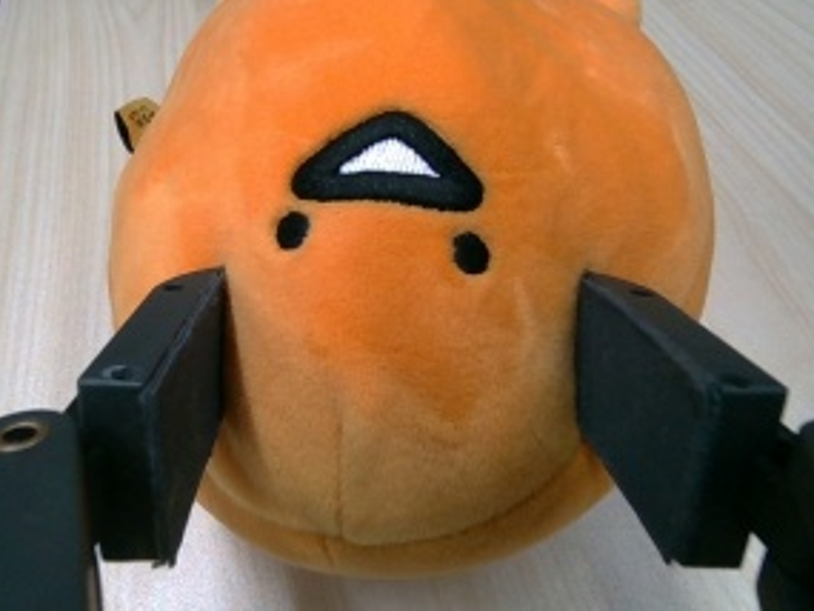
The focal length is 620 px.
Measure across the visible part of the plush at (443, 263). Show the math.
True size ≈ 9.5 cm
Edges: (114, 220), (703, 298)
Apparent size = √((703 − 114)² + (298 − 220)²) = 594 px
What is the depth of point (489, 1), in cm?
8.9
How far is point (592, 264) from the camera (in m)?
0.09
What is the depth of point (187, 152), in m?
0.09
